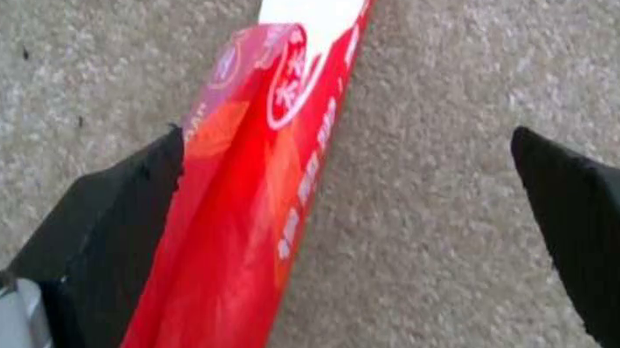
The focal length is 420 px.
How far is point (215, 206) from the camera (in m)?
0.12
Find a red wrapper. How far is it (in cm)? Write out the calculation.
Location: (258, 129)
Edges: (189, 118), (321, 167)
Size in the image = √((321 − 189)² + (167 − 118)²) = 141 px
Actual size ≈ 4.5 cm
Distance = focal length × actual size / size in the image = 420 × 4.5 / 141 = 13.4 cm
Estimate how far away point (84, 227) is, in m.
0.08
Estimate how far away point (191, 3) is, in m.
0.19
